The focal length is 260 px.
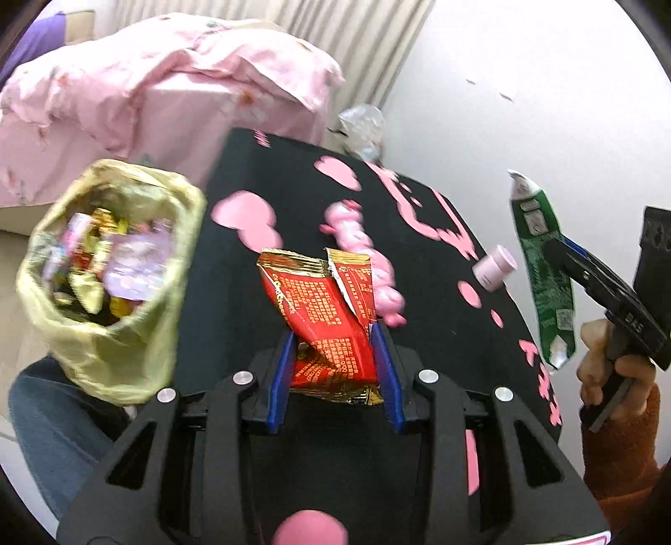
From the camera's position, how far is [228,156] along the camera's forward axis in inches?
12.19

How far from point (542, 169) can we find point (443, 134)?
2.222 feet

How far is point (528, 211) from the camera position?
14.0cm

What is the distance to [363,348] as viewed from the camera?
11.2 centimetres

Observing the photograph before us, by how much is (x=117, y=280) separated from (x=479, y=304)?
0.455 metres

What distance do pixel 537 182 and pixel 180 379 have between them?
1008 mm

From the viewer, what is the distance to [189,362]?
14.1 cm

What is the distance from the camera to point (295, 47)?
0.339 m

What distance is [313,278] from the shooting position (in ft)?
0.417

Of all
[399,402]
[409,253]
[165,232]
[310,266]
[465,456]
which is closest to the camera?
[465,456]

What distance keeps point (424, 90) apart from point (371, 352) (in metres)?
1.806

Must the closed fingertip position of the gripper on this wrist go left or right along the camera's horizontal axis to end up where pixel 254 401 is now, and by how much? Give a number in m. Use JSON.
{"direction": "left", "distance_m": 0.024}

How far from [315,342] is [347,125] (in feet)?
6.142

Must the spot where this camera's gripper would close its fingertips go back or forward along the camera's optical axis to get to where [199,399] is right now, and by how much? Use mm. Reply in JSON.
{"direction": "back", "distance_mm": 60}

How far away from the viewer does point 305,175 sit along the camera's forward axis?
35.4cm

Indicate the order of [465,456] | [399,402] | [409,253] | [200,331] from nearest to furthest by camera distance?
[465,456] < [399,402] < [200,331] < [409,253]

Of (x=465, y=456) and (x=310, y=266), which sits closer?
(x=465, y=456)

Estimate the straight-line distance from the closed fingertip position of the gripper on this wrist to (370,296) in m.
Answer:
0.028

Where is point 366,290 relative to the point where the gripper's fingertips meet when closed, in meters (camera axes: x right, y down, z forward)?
(0.018, -0.023, 0.004)

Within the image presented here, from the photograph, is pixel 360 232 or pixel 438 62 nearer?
pixel 360 232

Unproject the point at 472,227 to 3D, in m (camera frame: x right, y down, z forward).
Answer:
(0.583, -0.171, 0.956)

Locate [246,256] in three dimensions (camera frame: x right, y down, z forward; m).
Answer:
(-0.075, -0.010, 0.214)

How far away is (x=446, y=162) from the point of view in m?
1.130

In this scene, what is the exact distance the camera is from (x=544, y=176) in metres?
0.604

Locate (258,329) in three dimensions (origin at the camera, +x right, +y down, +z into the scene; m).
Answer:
(-0.054, 0.044, 0.177)

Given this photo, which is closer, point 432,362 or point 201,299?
point 201,299

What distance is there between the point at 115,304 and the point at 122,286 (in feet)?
0.071
